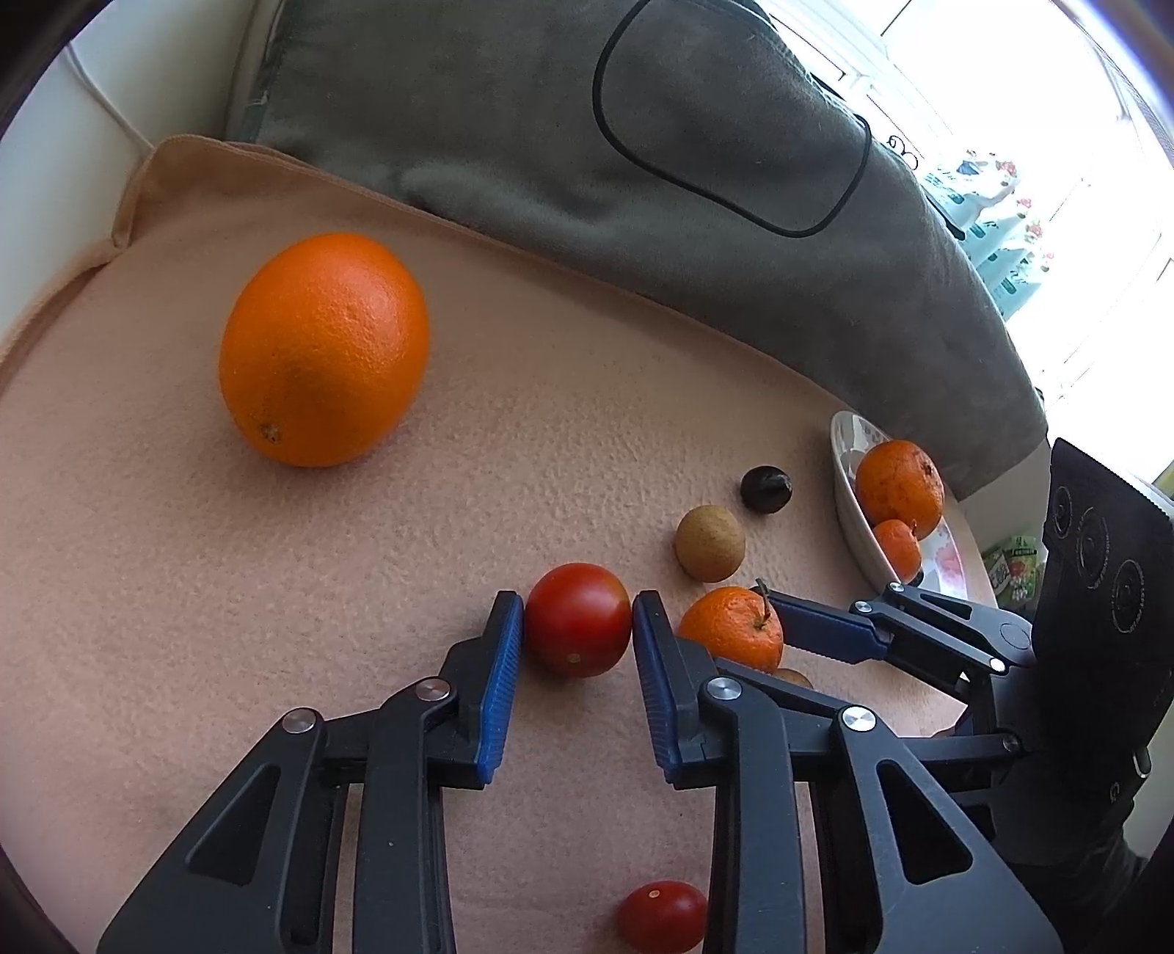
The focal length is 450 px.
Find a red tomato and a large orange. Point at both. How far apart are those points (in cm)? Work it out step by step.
Red tomato: at (578, 618), depth ~ 11.1 cm
Large orange: at (323, 349), depth ~ 9.0 cm
Gap across the image ~ 8.9 cm
Depth gap = 11.1 - 9.0 = 2.1 cm
Total distance = sqrt(gap across the image**2 + depth gap**2) = sqrt(8.9**2 + 2.1**2) = 9.1 cm
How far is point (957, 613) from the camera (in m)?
0.13
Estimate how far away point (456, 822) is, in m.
0.08
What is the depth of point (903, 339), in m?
0.26
